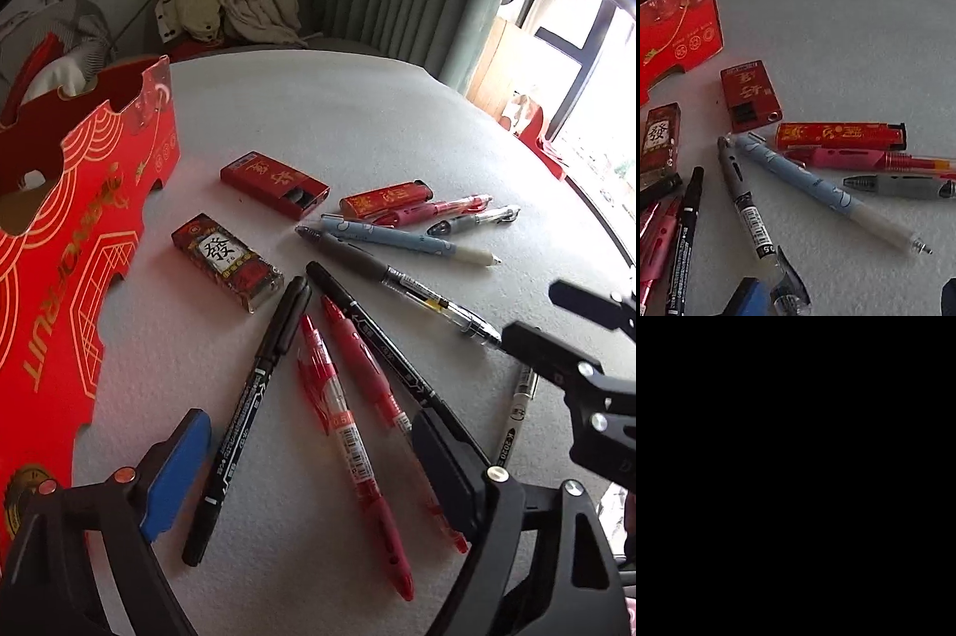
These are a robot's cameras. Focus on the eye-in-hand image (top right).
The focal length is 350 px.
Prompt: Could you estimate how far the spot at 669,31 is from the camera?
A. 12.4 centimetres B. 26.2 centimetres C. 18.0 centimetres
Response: B

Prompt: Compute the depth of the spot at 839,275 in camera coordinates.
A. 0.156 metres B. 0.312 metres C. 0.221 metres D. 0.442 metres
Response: A

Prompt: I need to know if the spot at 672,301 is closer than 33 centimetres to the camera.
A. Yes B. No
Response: A

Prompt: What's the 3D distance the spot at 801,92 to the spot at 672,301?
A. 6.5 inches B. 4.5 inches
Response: A

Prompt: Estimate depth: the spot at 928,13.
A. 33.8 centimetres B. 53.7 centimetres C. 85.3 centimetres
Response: A

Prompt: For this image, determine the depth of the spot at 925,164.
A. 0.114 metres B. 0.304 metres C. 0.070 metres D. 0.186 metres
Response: D

